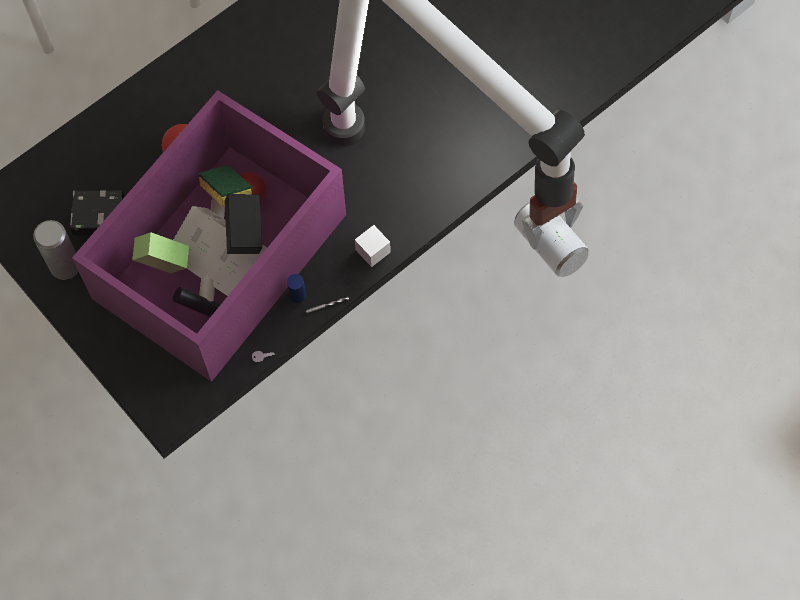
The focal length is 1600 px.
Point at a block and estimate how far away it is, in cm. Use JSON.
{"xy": [160, 253], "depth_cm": 261.6}
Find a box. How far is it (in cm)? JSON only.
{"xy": [92, 209], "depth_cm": 276.2}
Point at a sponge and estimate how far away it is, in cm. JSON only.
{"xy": [223, 183], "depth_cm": 269.5}
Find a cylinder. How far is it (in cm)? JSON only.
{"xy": [296, 288], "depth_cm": 266.6}
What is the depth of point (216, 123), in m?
2.729
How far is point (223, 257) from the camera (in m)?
2.666
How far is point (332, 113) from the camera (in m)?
2.775
